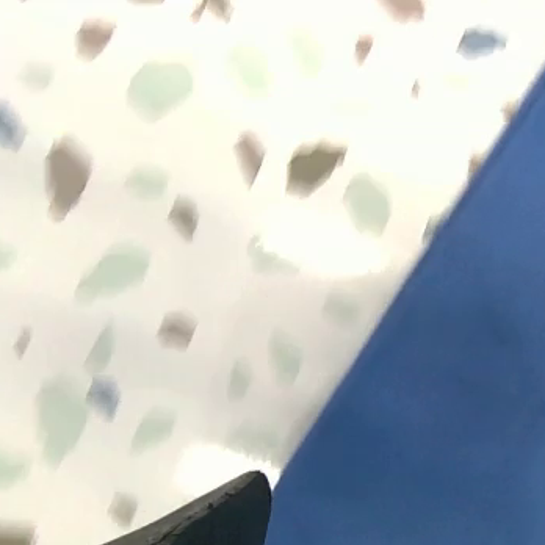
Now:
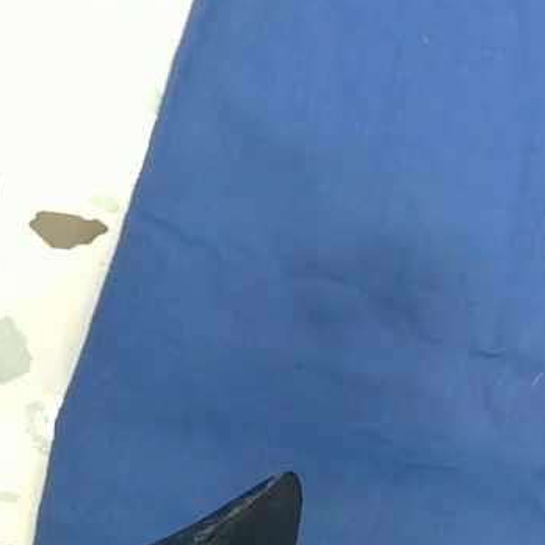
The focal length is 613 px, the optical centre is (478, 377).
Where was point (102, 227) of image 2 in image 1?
out of view
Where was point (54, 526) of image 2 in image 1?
out of view
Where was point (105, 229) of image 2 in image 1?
out of view
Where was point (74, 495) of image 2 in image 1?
out of view
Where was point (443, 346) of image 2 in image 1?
out of view
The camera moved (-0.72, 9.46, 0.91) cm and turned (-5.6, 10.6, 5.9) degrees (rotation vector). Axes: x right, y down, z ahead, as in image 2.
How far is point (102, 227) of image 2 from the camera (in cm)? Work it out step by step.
Same point in image 1: out of view, so can't triangulate
Depth ≈ 18.0 cm
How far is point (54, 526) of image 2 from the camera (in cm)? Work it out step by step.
Same point in image 1: out of view, so can't triangulate
Depth ≈ 19.3 cm
